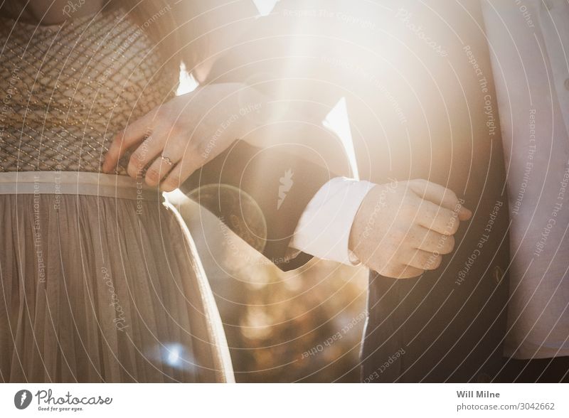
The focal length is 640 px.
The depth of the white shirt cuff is 67.2cm.
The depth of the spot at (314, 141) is 71.7cm.
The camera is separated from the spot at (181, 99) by 68.0cm.
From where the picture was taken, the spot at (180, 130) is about 66.4cm away.
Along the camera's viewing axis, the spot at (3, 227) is 63.2cm out.
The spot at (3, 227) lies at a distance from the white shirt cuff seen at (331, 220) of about 33.1cm.
